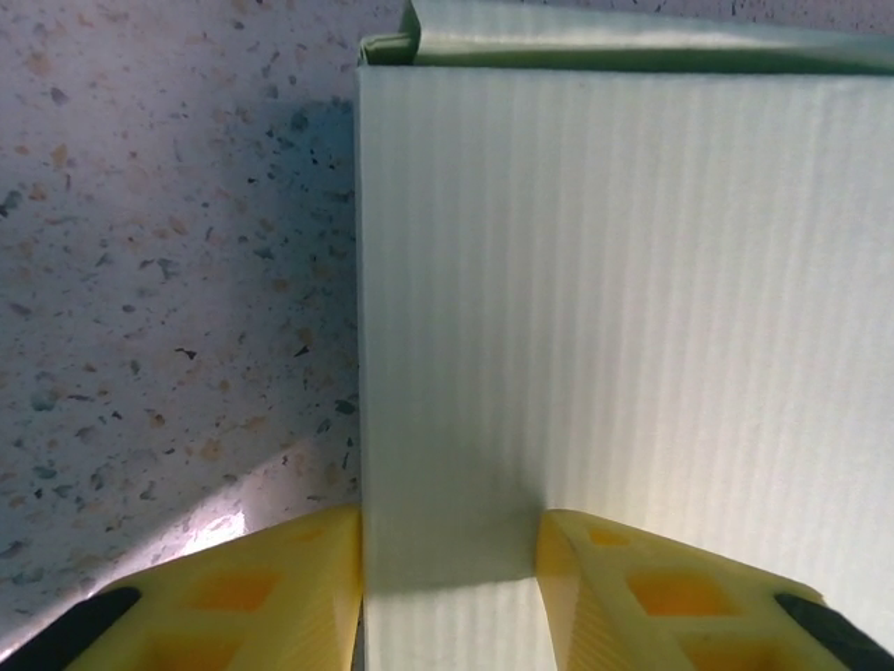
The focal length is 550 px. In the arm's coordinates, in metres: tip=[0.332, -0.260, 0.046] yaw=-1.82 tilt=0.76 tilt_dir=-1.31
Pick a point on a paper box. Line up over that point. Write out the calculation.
Paper box: pixel (625, 224)
Where the gripper would land: (454, 534)
Offset right in the image ≈ 0.019 m
Offset up in the image ≈ 0.052 m
Image right, in the arm's axes = (cos(yaw), sin(yaw)) = (cos(-1.82), sin(-1.82)) = (-0.247, -0.969)
Image up, in the arm's axes = (-sin(yaw), cos(yaw)) = (0.969, -0.247)
Move = offset right · image right + offset up · image up = 0.019 · (-0.247, -0.969) + 0.052 · (0.969, -0.247) = (0.046, -0.031) m
Target = tip + move = (0.332, -0.260) + (0.046, -0.031) = (0.378, -0.291) m
Distance to move = √(0.046² + (-0.031)²) = 0.055 m
Lined up already (within 0.02 m)? 0.055 ≥ 0.02, so no
